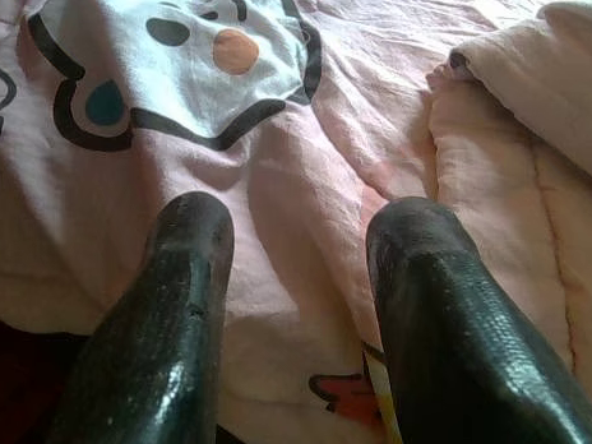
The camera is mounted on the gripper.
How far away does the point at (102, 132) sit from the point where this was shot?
It's roughly 24.4 centimeters from the lens.
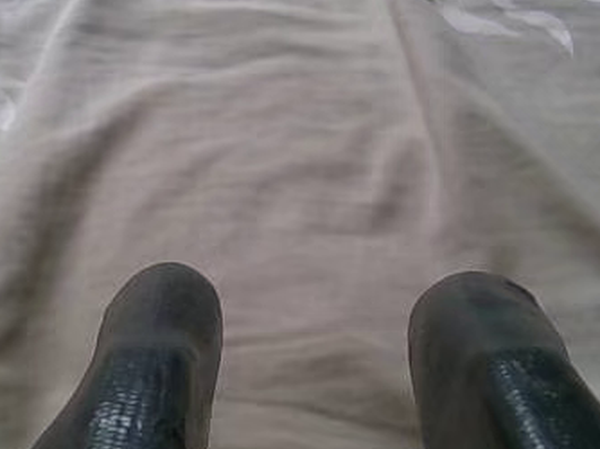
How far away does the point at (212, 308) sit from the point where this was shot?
It's roughly 9.8 centimeters from the lens.
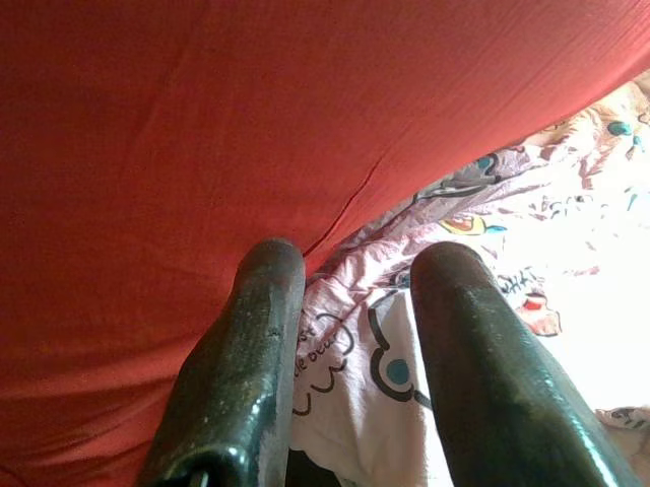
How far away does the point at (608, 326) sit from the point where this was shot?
It's roughly 48.2 centimeters from the lens.
